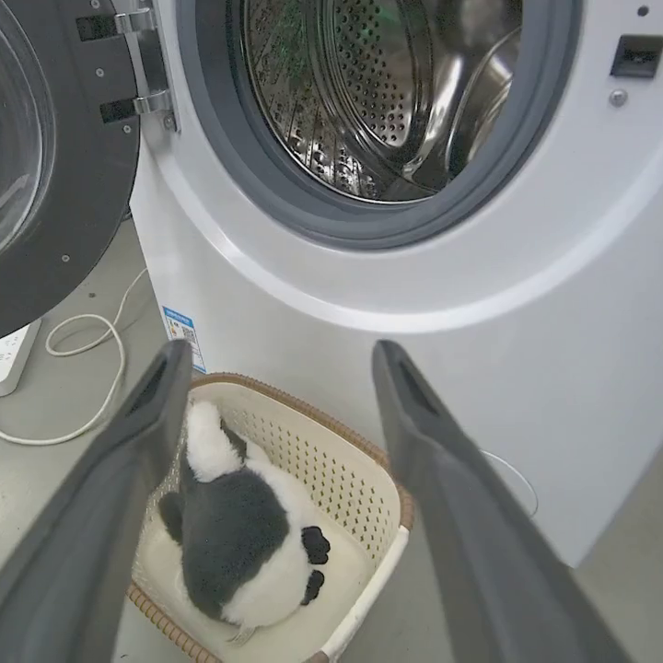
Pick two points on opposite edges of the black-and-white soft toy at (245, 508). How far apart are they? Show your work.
True size ≈ 13.9 cm
Opposite edges: (181, 576), (282, 470)
Apparent size = √((282 - 181)² + (576 - 470)²) = 146 px
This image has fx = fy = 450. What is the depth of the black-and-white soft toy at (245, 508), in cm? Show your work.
Distance = focal length × true size / apparent size = 450 × 13.9 / 146 = 42.8 cm
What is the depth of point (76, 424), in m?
0.718
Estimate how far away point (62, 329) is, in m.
0.948
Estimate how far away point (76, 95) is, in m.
0.431
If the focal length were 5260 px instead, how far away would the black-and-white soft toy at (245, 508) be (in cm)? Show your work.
Distance = focal length × true size / apparent size = 5260 × 13.9 / 146 = 500.8 cm
